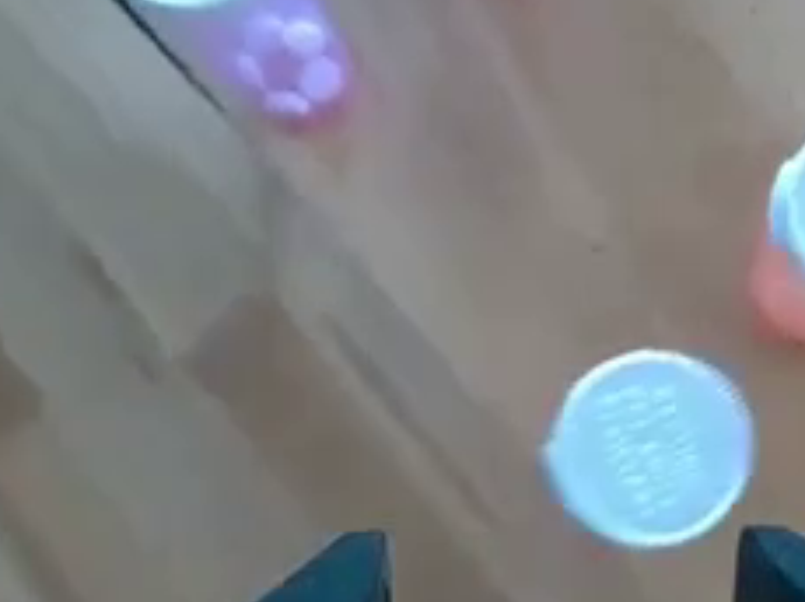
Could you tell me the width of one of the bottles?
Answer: That'd be about 28 millimetres.
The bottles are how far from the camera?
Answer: It's about 152 millimetres away.
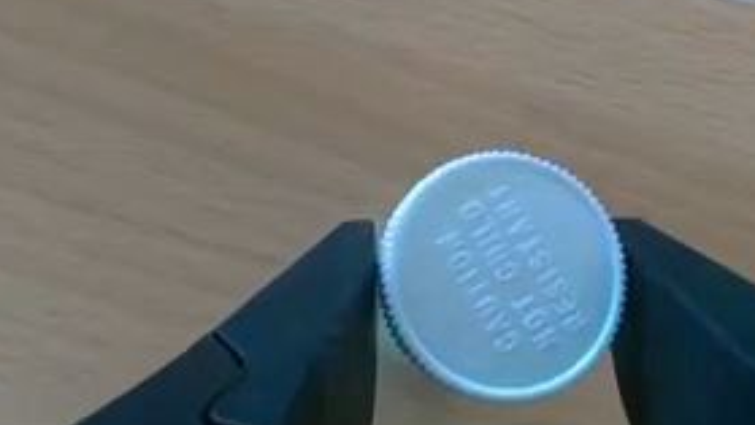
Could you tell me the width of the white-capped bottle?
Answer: That'd be about 26 millimetres.
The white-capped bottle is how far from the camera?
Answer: It's about 92 millimetres away.
